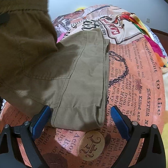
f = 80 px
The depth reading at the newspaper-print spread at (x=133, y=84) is 146mm.
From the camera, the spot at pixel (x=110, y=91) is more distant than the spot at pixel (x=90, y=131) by 46mm.
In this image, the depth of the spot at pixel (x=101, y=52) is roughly 184mm.
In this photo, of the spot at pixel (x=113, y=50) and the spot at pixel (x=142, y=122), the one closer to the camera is the spot at pixel (x=142, y=122).
